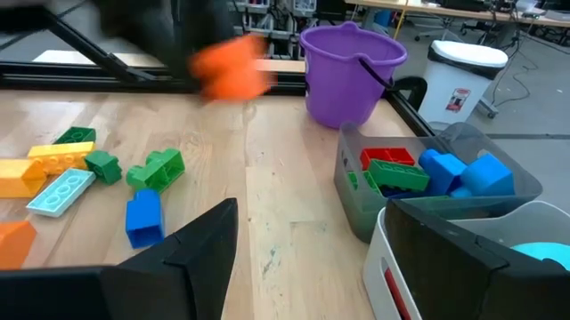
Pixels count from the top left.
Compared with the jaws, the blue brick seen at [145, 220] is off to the left.
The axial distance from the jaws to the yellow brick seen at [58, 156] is 21.7 cm.
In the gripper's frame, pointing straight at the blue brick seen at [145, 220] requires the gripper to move down.
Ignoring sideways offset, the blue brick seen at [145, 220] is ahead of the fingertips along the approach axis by 14.2 cm.
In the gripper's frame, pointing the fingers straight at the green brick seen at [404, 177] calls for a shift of 12.6 cm right and 7.8 cm down.
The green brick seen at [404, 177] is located 25.8 cm from the end effector's fingertips.
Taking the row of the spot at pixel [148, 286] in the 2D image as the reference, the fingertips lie above it.
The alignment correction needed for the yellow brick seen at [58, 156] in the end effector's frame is 27.5 cm left and 5.6 cm down.
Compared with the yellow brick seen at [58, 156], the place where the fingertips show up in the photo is lower.
